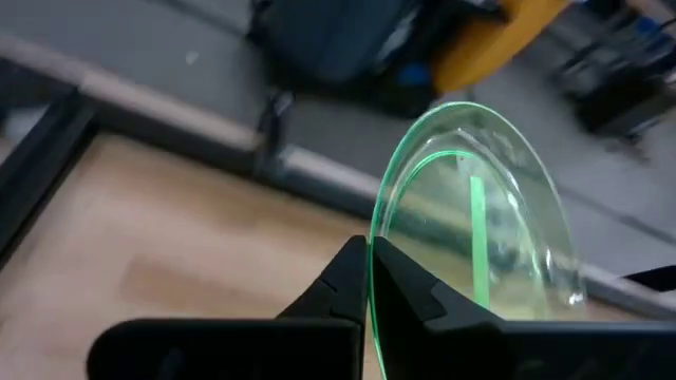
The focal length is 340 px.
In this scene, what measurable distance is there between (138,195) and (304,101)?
1404 millimetres

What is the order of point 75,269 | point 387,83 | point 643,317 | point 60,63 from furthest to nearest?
point 387,83, point 643,317, point 60,63, point 75,269

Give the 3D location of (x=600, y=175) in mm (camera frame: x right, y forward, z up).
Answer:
(2131, 2770, 140)

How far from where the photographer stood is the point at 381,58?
1.494m

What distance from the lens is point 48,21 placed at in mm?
1212

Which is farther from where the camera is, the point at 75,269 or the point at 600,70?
the point at 600,70

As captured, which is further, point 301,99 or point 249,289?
point 301,99

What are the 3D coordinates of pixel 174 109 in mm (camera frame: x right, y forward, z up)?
(-116, 239, 59)

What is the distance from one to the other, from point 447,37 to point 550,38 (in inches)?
93.61

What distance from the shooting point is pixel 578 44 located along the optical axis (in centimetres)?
304.3

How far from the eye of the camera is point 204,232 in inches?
8.94

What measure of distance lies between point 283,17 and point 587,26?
268.0 cm

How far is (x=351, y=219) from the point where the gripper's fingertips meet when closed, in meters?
0.176

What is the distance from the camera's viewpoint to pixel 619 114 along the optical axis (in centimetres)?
281.1

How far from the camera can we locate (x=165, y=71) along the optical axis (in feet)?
4.378

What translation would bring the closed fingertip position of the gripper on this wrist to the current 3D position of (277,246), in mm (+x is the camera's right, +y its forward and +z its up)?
(-55, 136, -19)

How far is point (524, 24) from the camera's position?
4.454 ft

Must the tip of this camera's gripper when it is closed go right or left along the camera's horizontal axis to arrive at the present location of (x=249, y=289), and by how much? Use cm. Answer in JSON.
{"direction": "left", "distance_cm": 6.9}

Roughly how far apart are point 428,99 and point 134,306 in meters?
1.670

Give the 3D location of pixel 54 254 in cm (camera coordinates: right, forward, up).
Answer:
(-15.6, 18.4, -3.4)

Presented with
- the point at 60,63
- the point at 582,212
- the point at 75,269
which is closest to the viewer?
the point at 75,269

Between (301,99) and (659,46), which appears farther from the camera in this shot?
(659,46)

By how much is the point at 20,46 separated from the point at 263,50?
1.437 meters

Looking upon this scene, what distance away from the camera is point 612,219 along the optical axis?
2.498 meters

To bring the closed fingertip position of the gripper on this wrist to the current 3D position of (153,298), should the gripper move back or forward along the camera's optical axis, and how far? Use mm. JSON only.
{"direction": "forward", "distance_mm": 86}

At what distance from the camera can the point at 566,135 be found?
2.859m

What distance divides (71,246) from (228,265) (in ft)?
0.284
